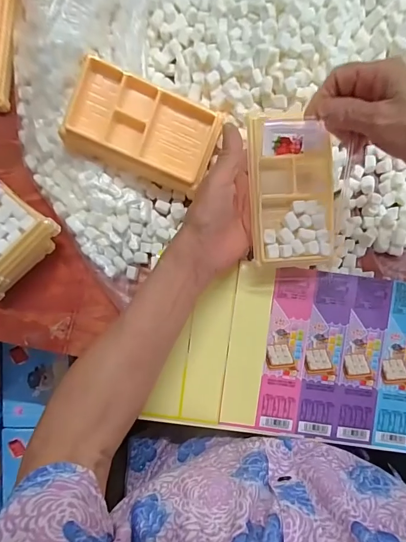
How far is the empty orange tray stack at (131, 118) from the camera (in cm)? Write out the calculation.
Opposite edges: (70, 99), (212, 157)
Actual size ≈ 14.8 cm
Size in pixels = √((212 - 70)² + (157 - 99)²) = 153 px
Focal length ≈ 380 px
Distance from the camera = focal length × actual size / size in pixels = 380 × 14.8 / 153 = 36.8 cm
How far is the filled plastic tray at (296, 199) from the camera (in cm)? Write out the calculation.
Opposite edges: (288, 114), (295, 266)
Actual size ≈ 14.0 cm
Size in pixels = √((295 - 288)² + (266 - 114)²) = 152 px
Distance from the camera = focal length × actual size / size in pixels = 380 × 14.0 / 152 = 35.0 cm
